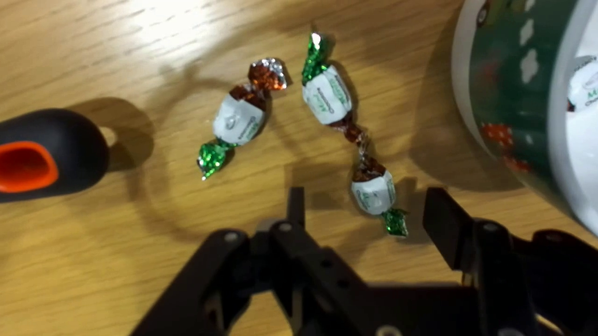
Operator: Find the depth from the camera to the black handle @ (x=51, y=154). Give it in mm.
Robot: about 132mm
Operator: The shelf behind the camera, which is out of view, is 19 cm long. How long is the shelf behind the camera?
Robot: The shelf is 19 cm long.
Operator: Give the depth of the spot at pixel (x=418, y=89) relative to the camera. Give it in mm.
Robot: about 163mm
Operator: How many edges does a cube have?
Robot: Twelve edges
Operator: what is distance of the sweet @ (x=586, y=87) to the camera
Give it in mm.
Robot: about 148mm
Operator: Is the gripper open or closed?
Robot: It is open
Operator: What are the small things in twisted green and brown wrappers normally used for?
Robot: They are normally eaten as a sweet treat.
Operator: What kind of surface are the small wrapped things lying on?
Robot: A wooden surface
